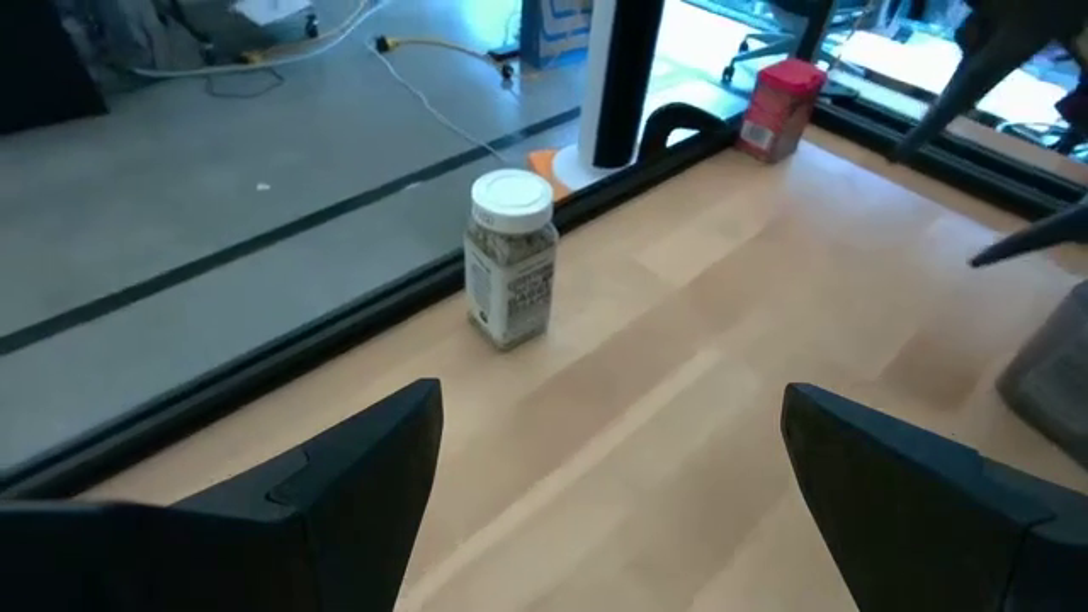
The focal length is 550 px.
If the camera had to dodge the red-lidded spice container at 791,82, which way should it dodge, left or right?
left

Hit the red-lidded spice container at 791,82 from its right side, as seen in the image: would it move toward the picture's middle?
yes

